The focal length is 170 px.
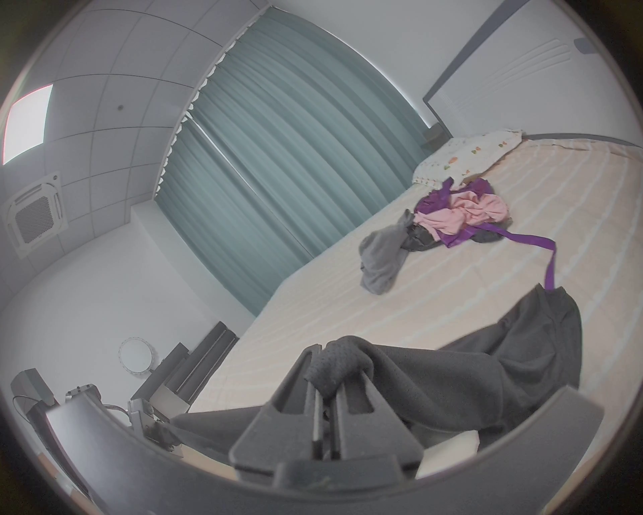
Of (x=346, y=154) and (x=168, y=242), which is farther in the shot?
(x=168, y=242)

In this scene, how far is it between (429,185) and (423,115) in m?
0.847

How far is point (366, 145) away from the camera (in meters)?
1.339

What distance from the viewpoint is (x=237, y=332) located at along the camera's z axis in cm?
241.3

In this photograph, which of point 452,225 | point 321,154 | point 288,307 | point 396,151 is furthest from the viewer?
point 321,154

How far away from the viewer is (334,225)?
1.738 meters

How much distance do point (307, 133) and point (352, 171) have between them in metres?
0.549

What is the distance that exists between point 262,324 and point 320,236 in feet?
3.536

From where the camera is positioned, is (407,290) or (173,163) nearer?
(407,290)

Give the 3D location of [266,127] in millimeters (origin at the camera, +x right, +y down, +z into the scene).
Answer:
(-546, -1297, 1429)

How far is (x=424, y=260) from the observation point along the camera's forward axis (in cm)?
43.8

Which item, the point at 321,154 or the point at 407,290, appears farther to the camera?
the point at 321,154

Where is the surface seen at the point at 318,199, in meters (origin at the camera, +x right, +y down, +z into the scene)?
(-0.023, -0.569, 1.660)

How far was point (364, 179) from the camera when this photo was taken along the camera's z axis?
147.4cm

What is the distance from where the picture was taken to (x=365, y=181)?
4.859 feet

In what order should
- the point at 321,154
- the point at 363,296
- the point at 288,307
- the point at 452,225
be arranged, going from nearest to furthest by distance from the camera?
the point at 452,225, the point at 363,296, the point at 288,307, the point at 321,154

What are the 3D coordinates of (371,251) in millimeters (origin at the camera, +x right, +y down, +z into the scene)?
(150, -19, 502)

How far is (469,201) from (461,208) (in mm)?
27

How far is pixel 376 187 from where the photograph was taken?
148.2 cm

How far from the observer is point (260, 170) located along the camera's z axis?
1647 mm

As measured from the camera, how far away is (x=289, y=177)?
1619 millimetres

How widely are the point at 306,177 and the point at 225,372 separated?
5.472ft

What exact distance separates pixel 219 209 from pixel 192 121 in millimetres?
1245
